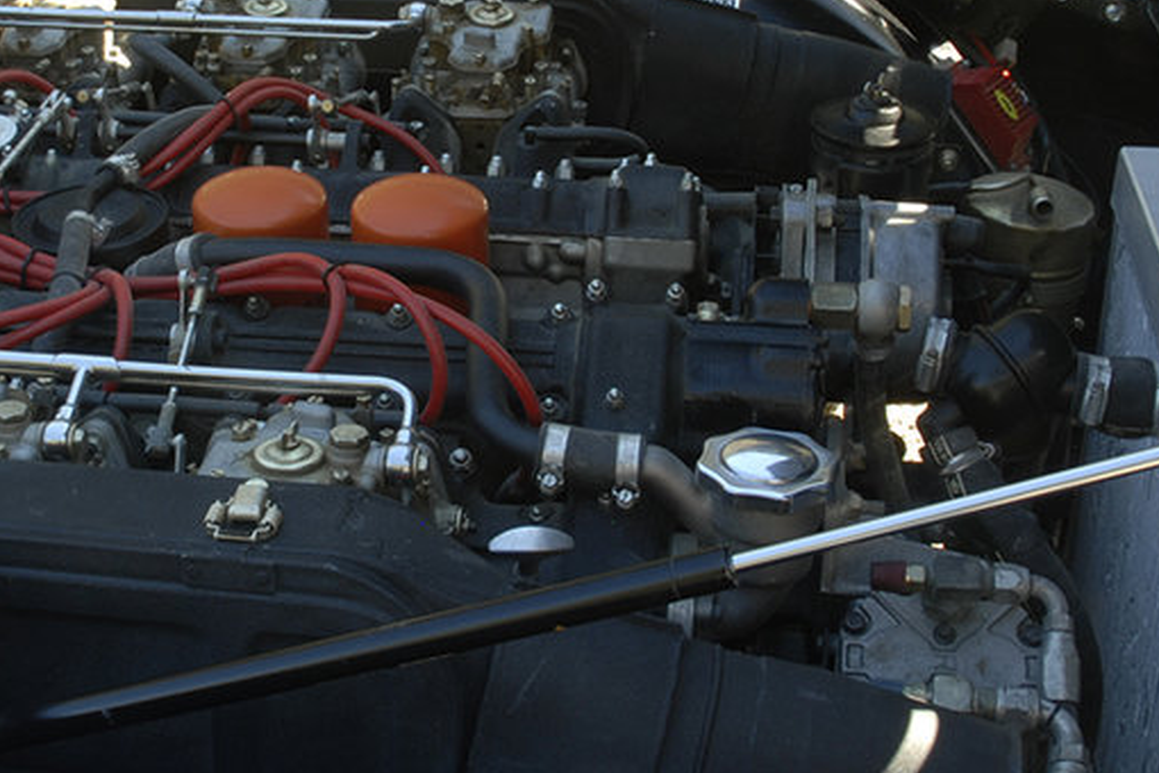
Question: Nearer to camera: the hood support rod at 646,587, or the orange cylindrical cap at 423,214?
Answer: hood support rod

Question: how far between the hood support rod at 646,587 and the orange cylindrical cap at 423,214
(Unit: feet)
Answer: 1.5

